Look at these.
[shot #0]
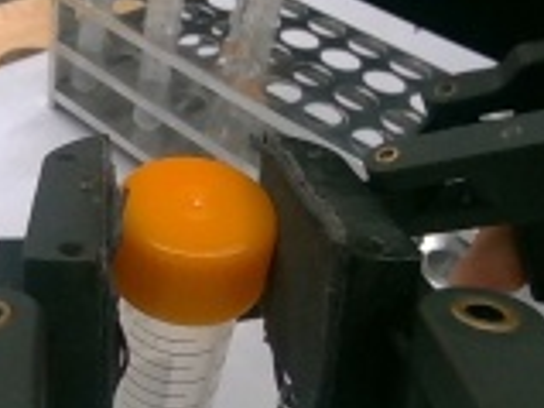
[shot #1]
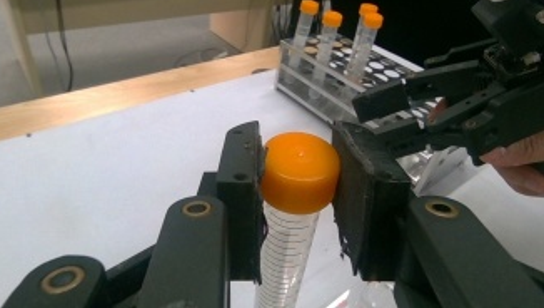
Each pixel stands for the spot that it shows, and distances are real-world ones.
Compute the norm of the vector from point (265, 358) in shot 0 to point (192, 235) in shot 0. Best guess: 223 mm.
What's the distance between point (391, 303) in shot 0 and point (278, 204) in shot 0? They're about 22 mm apart.
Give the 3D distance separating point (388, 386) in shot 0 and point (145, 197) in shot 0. roughly 35 mm
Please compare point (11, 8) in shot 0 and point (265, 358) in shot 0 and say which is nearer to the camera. Point (265, 358) in shot 0 is closer to the camera.
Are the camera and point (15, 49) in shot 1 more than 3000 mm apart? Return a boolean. false
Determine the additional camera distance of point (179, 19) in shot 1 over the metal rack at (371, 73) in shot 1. Roughly 2127 mm farther from the camera.
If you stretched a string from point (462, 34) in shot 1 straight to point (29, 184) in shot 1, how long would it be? My estimate is 1189 mm.
